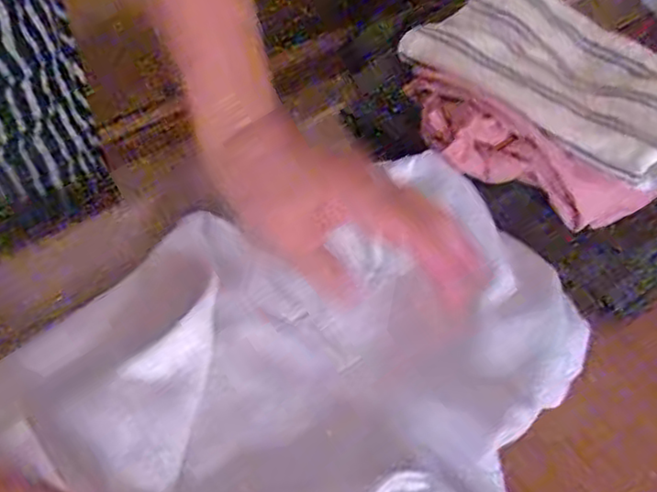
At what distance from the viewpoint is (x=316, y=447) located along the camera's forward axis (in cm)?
43.2

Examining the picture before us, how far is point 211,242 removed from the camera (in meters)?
0.480

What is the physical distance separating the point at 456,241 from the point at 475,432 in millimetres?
135

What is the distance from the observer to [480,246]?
48.5 cm

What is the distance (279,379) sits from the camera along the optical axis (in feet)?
1.479

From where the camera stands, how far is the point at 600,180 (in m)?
0.466

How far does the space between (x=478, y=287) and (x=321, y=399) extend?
0.133m

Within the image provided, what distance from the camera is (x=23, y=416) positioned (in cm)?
39.8

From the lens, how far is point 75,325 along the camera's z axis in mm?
438

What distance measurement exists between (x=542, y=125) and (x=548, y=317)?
0.461 ft

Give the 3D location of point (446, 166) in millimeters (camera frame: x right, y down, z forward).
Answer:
(88, -60, 504)

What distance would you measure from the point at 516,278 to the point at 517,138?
10.4 centimetres

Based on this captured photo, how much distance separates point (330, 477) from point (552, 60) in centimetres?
37.0

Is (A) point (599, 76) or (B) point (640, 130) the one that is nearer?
(B) point (640, 130)

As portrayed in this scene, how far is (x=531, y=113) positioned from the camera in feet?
1.637

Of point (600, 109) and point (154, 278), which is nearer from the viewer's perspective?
point (154, 278)

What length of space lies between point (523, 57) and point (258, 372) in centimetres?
33.7

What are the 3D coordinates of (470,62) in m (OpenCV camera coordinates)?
(0.115, -0.149, 0.543)

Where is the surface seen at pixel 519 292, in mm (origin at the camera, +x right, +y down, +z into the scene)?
(132, 31, 468)

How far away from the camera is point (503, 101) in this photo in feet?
1.672
